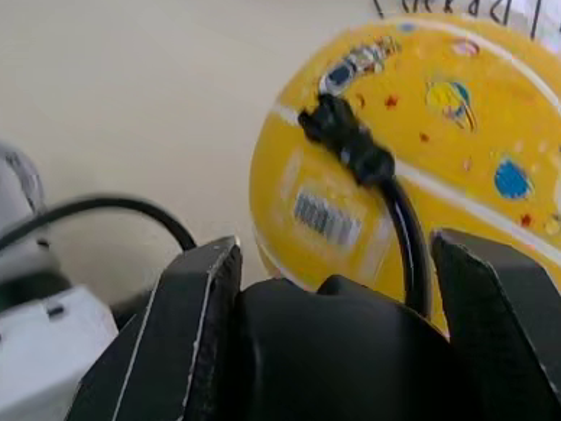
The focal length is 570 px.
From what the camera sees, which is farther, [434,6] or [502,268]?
[434,6]

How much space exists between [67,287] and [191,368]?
203 mm

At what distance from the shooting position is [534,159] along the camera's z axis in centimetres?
21.0

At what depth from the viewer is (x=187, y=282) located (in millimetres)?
75

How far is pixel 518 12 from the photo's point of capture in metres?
0.697

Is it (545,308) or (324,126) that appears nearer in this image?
(545,308)

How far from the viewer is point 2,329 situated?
184 mm

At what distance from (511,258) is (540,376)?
0.069 ft

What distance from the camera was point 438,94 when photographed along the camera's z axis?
0.218 m

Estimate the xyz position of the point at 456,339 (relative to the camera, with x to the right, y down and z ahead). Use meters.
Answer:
(0.027, 0.020, 0.086)

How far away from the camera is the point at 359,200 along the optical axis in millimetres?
216

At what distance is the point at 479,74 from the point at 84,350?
17.4cm

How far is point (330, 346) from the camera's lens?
0.076 metres

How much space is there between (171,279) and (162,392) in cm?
1.9

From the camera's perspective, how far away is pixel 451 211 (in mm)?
207

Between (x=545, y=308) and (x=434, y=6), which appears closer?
(x=545, y=308)

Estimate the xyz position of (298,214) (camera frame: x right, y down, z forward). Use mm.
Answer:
(7, 2, 236)
